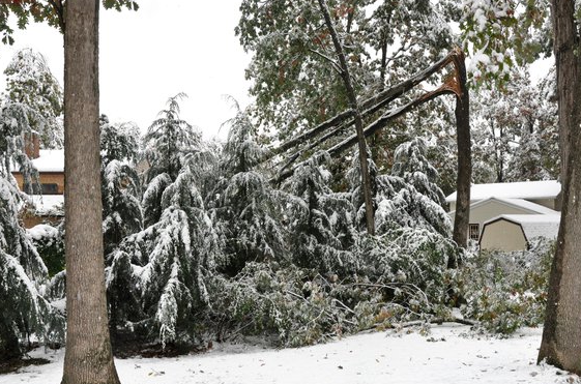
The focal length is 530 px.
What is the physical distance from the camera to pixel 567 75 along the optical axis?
7.50 metres

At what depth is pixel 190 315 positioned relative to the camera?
899 cm

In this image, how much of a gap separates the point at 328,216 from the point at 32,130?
603 cm

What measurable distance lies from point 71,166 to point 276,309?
4.72 metres

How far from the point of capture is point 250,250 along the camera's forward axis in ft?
33.6

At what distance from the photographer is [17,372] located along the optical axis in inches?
291

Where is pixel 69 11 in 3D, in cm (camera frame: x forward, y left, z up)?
(524, 217, 177)

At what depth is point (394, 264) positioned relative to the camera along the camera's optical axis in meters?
10.3

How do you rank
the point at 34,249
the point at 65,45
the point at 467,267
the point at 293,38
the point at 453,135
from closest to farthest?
the point at 65,45
the point at 34,249
the point at 467,267
the point at 293,38
the point at 453,135

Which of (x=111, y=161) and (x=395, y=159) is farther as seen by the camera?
(x=395, y=159)

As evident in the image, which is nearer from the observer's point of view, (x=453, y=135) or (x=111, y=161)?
(x=111, y=161)

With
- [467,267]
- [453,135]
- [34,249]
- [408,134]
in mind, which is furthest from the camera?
[453,135]

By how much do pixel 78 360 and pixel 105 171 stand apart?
15.3 ft

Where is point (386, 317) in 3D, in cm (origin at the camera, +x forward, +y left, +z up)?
(916, -165, -215)

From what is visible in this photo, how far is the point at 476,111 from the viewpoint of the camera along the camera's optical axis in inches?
1546

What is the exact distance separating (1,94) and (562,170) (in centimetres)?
1811

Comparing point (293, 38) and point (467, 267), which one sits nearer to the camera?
point (467, 267)

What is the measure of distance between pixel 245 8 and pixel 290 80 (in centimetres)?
202

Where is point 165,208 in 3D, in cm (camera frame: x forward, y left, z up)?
(926, 218, -29)

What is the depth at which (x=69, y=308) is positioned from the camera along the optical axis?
507cm

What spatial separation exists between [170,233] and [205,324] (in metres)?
1.81

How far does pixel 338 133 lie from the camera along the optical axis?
49.4ft

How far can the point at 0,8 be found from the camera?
7999 millimetres
